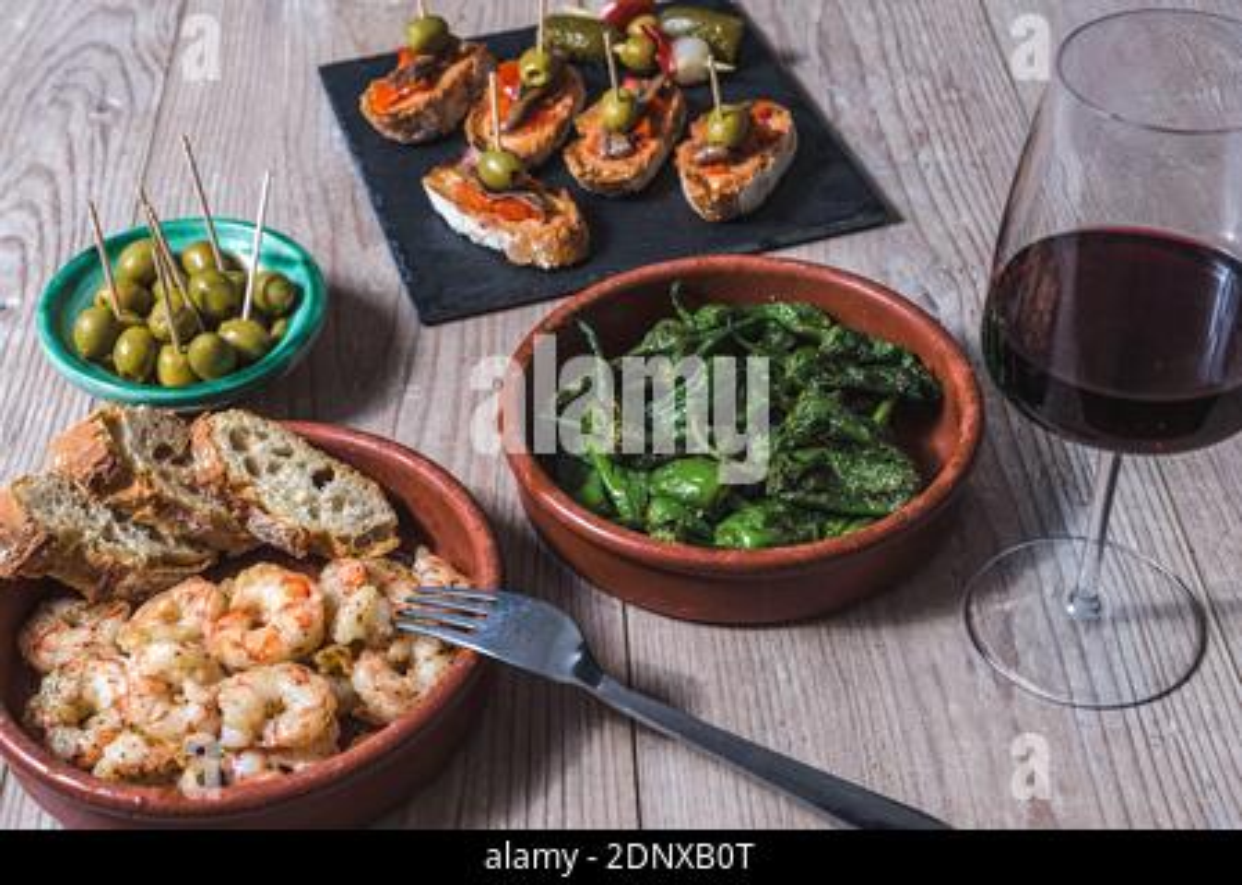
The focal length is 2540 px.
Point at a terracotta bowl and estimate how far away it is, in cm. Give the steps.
Position in the image: (734, 568)
Edge pixels: (507, 452), (977, 446)
Size in the image = sqrt((977 - 507)^2 + (452 - 446)^2) = 470 px
Physical size: about 15.9 cm
Distance from the camera = focal length * physical size / size in the image = 2540 * 15.9 / 470 = 85.9 cm
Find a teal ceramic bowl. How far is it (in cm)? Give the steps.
Position in the image: (203, 394)
Edge pixels: (40, 336), (325, 300)
Size in the image = sqrt((325 - 40)^2 + (336 - 300)^2) = 287 px
Physical size: about 11.2 cm
Distance from the camera = focal length * physical size / size in the image = 2540 * 11.2 / 287 = 99.1 cm
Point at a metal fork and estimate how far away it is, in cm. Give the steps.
Position in the image: (573, 665)
Edge pixels: (419, 593), (944, 825)
Size in the image = sqrt((944 - 419)^2 + (825 - 593)^2) = 574 px
Physical size: about 18.4 cm
Distance from the camera = focal length * physical size / size in the image = 2540 * 18.4 / 574 = 81.4 cm
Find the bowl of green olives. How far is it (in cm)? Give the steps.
Position in the image: (183, 316)
Edge pixels: (40, 333), (325, 300)
Size in the image = sqrt((325 - 40)^2 + (333 - 300)^2) = 287 px
Physical size: about 11.0 cm
Distance from the camera = focal length * physical size / size in the image = 2540 * 11.0 / 287 = 97.4 cm
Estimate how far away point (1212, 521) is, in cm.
90.1
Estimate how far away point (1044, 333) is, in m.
0.779
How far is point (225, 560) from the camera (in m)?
0.891
